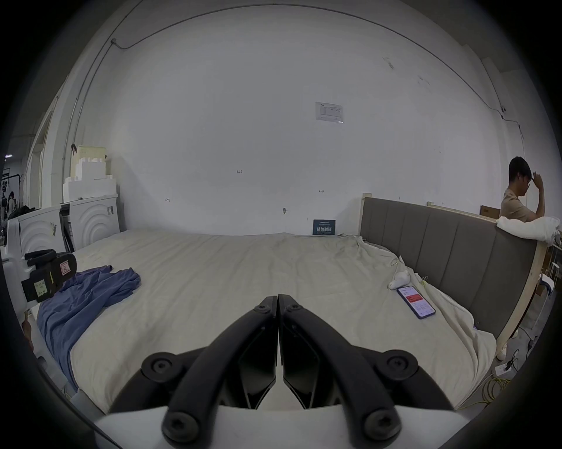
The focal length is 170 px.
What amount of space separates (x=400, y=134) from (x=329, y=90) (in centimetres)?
73.1

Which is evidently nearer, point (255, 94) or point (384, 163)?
point (255, 94)

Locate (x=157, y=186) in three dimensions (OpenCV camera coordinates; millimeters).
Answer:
(-1064, -333, 1154)

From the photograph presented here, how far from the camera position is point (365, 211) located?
1.071 metres

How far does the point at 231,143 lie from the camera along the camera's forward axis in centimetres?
110.7

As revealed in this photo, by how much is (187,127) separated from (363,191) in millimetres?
1513

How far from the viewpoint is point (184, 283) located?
51.2cm

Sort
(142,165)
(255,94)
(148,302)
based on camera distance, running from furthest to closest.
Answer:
(142,165) → (255,94) → (148,302)

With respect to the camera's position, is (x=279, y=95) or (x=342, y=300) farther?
(x=279, y=95)

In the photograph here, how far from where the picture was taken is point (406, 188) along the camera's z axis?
1.190m

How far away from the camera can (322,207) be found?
3.996 feet

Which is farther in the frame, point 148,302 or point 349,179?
point 349,179

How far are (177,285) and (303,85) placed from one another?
1.511 metres

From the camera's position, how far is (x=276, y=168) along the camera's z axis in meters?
1.154

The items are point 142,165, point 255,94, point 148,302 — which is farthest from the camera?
point 142,165

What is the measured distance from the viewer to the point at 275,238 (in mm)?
1098

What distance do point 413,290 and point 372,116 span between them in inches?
52.26

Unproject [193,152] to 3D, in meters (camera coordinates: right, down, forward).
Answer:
(-0.686, -0.568, 1.109)

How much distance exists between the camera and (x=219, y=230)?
1.238 meters

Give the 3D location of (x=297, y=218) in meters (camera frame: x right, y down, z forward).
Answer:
(0.119, -0.050, 1.231)

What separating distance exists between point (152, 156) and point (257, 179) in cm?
100.0

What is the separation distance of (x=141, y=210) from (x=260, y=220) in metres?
1.144

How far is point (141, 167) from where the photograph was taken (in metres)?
1.107
